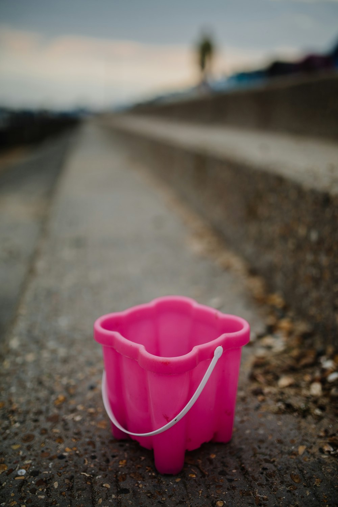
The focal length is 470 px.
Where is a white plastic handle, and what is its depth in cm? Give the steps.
Location: (178, 416)
Edge pixels: (111, 421), (222, 353)
Size in pixels = √((222 − 111)² + (421 − 353)²) = 130 px
Real size ≈ 13.6 cm
Distance from the camera = focal length × real size ÷ size in pixels = 470 × 13.6 ÷ 130 = 49.2 cm
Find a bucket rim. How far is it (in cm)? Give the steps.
Location: (171, 361)
Edge pixels: (95, 338), (248, 338)
Size in pixels = 248 − 95 = 153 px
Real size ≈ 16.5 cm
Distance from the camera = focal length × real size ÷ size in pixels = 470 × 16.5 ÷ 153 = 50.7 cm
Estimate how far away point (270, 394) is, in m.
0.632
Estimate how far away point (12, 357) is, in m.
0.712
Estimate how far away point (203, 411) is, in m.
0.531
